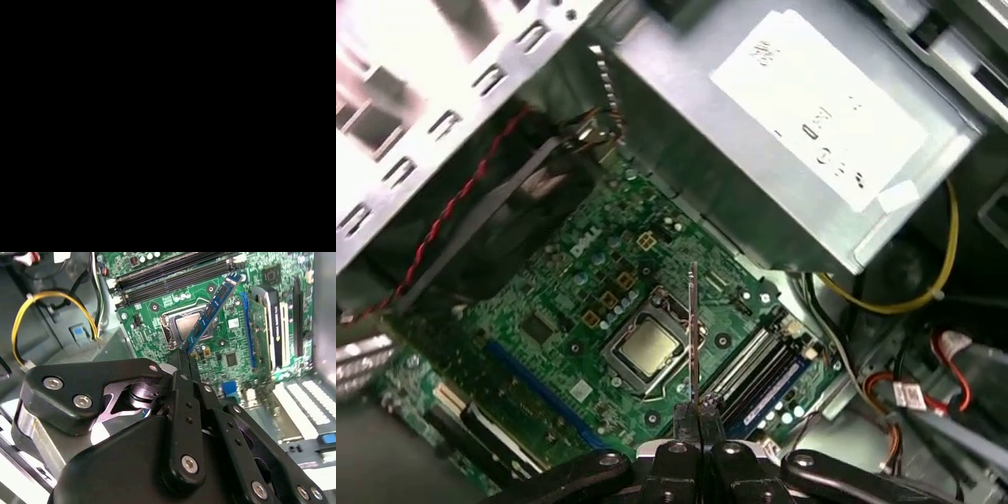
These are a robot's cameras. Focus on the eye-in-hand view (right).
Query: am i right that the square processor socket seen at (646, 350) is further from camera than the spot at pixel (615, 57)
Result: Yes
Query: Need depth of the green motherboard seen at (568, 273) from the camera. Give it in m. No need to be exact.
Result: Its depth is about 0.30m.
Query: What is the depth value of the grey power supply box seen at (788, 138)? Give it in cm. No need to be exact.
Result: Approximately 16cm.
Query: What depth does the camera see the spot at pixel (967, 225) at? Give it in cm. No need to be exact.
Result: Depth: 25cm.
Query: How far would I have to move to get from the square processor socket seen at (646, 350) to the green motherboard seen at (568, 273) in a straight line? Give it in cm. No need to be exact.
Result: Estimated: 8cm.
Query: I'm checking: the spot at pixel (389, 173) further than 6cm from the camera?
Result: Yes
